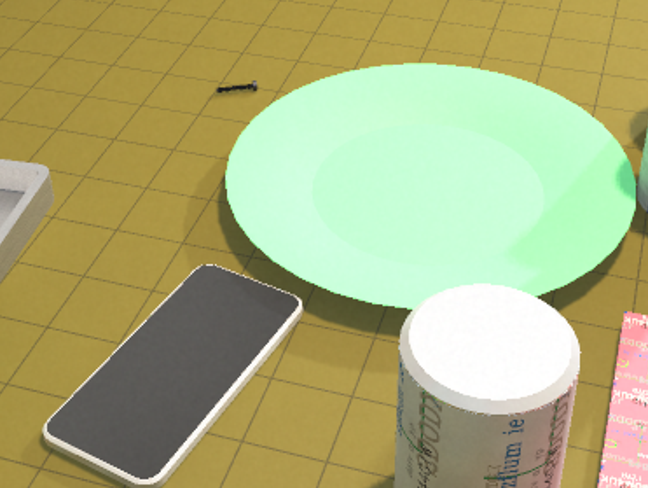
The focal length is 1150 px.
The estimated depth of the phone at column 173, row 376 from the camera is 60.1 centimeters.
The camera is separated from the plate at column 430, row 184 by 73.1 centimeters.
The distance between the lens and the spot at column 585, row 111 is 79.9 centimeters.
In this image, the spot at column 41, row 174 is behind the spot at column 317, row 464 by roughly 14.7 centimeters.
The vector from the phone at column 173, row 376 to the plate at column 430, row 184 has a length of 22.2 centimeters.
The scene depth at the spot at column 7, row 219 is 68.1 centimeters.
The distance between the lens and the spot at column 538, row 413 is 45.5 centimeters.
The segment joining the spot at column 7, row 219 and the spot at column 82, row 347 has a length of 10.3 centimeters.
